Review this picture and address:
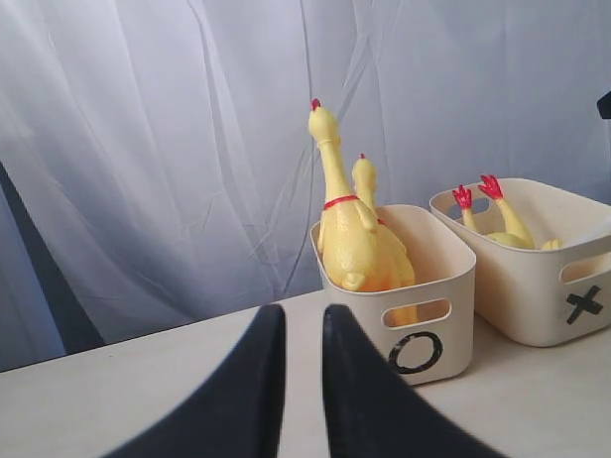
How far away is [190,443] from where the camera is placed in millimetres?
65

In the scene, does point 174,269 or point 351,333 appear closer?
point 351,333

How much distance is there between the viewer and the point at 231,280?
97.9cm

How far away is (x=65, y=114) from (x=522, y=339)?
776 mm

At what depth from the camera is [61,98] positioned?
2.618 feet

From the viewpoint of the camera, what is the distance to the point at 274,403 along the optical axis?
0.10 m

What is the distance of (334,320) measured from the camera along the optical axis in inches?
4.22

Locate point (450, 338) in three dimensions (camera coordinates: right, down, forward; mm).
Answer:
(168, 127, 578)

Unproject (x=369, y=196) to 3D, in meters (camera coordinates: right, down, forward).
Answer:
(0.098, -0.050, 0.750)

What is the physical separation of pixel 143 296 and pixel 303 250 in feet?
1.21

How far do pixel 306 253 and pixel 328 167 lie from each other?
1.215ft

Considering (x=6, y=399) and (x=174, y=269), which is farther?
(x=174, y=269)

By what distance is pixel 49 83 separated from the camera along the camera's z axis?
0.79m

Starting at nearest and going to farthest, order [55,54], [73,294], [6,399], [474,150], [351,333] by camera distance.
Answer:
1. [351,333]
2. [6,399]
3. [55,54]
4. [474,150]
5. [73,294]

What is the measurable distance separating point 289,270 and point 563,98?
63.5cm

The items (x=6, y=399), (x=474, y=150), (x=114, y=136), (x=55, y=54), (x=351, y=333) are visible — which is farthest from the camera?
(x=474, y=150)

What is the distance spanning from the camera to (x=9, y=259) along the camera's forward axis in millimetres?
1030

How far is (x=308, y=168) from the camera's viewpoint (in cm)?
90.4

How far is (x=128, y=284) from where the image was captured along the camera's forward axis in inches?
40.80

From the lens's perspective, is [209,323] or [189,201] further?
[189,201]

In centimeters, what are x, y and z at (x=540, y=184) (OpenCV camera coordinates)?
(36.2, -6.9, 76.2)

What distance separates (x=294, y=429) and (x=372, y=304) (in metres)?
0.17

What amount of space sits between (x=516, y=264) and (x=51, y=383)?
25.90 inches
